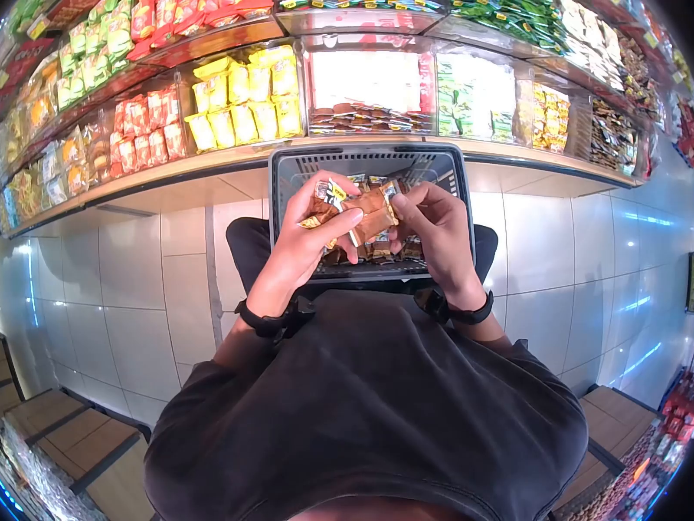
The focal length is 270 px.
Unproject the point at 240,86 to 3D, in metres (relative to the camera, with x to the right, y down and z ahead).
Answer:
(-0.236, -0.398, 0.477)

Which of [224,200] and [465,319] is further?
[224,200]

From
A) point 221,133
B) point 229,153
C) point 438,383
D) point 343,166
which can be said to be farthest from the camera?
point 343,166

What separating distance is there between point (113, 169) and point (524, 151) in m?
1.200

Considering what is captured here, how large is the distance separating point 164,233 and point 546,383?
148.0 centimetres

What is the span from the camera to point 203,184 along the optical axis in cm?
111.9

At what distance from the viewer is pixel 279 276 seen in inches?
11.77

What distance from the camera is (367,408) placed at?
0.660 ft

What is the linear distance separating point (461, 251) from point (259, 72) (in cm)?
55.6

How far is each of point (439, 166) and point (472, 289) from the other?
1.659 feet

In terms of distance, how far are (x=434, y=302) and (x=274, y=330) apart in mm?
227

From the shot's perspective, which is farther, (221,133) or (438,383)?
(221,133)

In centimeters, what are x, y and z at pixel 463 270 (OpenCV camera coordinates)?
(13.4, 1.1, 28.7)

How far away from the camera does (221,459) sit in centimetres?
14.9

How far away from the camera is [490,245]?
2.147 feet

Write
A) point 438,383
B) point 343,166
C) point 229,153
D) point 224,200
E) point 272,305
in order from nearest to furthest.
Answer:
1. point 438,383
2. point 272,305
3. point 229,153
4. point 343,166
5. point 224,200

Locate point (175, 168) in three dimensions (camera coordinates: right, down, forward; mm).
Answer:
(-470, -257, 595)

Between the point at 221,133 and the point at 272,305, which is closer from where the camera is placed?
the point at 272,305

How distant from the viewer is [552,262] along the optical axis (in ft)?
3.990

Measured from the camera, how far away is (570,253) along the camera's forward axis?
1222 millimetres

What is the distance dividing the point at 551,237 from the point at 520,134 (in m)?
0.947

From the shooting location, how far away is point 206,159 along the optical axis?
58.8 centimetres

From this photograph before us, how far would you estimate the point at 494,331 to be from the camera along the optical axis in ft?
1.118
